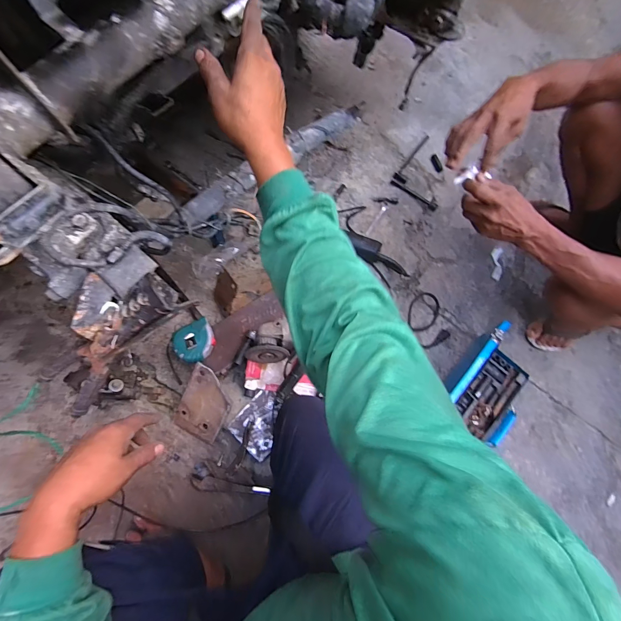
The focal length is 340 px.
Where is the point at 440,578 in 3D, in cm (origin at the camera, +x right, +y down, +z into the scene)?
(6.2, 12.8, 16.1)

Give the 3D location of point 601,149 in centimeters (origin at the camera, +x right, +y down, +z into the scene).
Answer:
(65.3, -36.1, 75.2)

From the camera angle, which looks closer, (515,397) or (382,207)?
(515,397)

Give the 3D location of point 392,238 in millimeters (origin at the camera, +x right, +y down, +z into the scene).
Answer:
(249, -219, 1022)

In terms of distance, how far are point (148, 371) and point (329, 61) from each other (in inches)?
53.09

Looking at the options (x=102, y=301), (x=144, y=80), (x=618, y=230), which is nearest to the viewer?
(x=102, y=301)

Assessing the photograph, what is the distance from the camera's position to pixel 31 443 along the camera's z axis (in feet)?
2.687

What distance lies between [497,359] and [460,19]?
1522 millimetres

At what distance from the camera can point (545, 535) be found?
0.162 metres

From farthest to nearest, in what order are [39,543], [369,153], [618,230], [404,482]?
1. [369,153]
2. [618,230]
3. [39,543]
4. [404,482]

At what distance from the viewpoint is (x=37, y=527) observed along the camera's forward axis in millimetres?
319

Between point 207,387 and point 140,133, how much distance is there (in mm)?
551

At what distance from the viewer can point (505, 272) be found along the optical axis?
3.444 feet

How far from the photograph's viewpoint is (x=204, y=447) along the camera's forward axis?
0.814 metres

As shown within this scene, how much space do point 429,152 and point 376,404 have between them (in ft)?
3.892

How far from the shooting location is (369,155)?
112.4 cm

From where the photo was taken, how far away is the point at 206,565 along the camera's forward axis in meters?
0.674

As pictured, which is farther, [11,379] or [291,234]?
[11,379]

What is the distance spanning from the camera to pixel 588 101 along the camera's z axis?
2.331 ft

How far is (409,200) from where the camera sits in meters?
1.077

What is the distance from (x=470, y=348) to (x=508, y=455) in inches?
11.36

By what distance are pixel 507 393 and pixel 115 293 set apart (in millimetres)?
927
